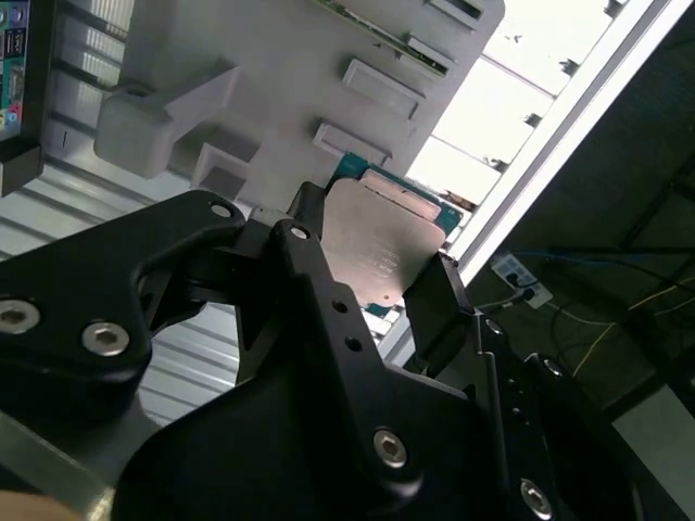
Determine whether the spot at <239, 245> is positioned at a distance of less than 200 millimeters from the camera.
yes
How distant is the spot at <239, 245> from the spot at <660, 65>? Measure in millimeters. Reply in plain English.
About 1279 millimeters apart.
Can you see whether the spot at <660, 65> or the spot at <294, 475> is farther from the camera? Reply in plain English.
Looks like the spot at <660, 65>.
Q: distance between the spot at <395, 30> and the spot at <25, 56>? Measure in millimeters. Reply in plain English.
250 millimeters
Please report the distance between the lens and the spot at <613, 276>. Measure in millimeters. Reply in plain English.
Looks like 1295 millimeters.
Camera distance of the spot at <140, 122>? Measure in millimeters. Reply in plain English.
The spot at <140, 122> sits about 182 millimeters away.
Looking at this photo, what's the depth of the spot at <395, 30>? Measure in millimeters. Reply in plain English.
Looks like 281 millimeters.
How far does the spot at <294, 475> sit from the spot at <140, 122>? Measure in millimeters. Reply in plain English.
Around 169 millimeters.
